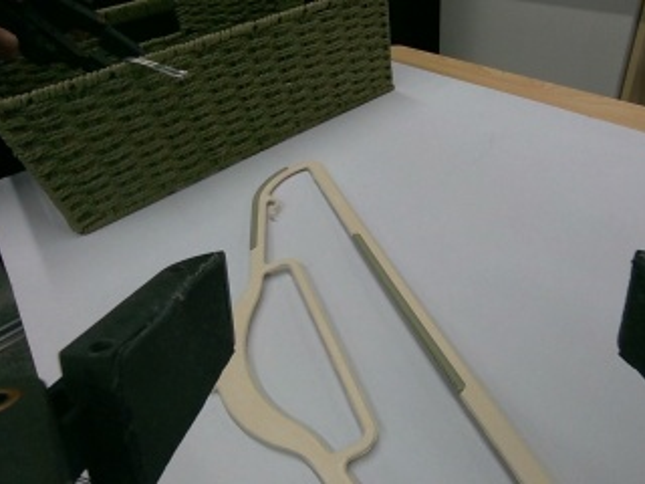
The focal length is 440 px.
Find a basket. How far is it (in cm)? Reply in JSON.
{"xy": [117, 134], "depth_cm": 36.4}
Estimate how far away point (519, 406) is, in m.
0.226
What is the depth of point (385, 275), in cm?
30.2
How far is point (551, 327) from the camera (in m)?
0.259
